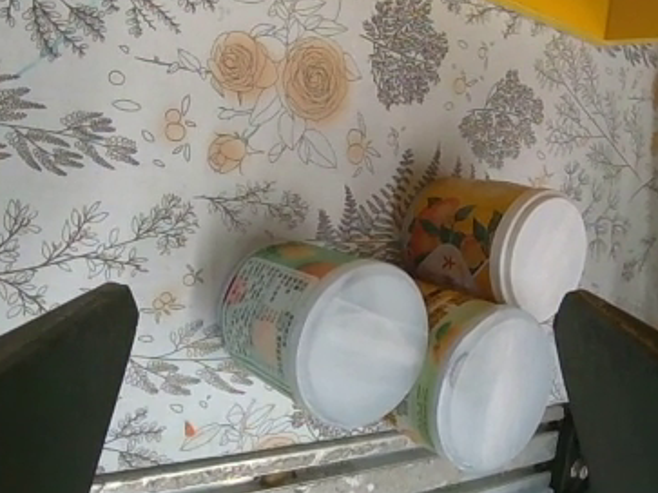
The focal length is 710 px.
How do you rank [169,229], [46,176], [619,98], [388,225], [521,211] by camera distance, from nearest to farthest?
[46,176], [169,229], [521,211], [388,225], [619,98]

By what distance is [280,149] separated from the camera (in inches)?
12.83

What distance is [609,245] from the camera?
50.7 cm

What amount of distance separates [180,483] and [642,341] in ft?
0.862

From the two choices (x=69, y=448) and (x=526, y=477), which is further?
(x=526, y=477)

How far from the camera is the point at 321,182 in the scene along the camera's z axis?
1.125ft

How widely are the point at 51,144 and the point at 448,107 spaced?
212mm

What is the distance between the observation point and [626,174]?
1.658ft

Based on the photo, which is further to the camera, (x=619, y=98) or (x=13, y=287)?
(x=619, y=98)

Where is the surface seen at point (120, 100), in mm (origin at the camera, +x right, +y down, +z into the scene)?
(-82, -58, 278)

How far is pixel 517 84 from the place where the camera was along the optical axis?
41.7cm

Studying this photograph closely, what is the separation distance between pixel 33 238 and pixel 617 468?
22.4cm

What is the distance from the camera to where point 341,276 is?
10.76 inches

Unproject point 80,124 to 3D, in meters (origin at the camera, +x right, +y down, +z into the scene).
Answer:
(-0.095, -0.047, 0.270)

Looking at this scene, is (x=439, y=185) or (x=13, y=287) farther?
(x=439, y=185)

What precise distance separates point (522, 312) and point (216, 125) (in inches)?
6.27

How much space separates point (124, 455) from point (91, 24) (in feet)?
0.584

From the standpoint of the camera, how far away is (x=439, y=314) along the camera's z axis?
1.051ft

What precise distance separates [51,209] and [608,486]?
221mm

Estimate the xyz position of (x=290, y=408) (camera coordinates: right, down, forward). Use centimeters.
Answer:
(-1.9, 8.0, 35.6)

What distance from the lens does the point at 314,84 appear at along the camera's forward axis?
331mm

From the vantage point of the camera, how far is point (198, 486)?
0.332 m

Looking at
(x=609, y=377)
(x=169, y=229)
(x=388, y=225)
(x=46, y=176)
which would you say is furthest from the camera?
(x=388, y=225)
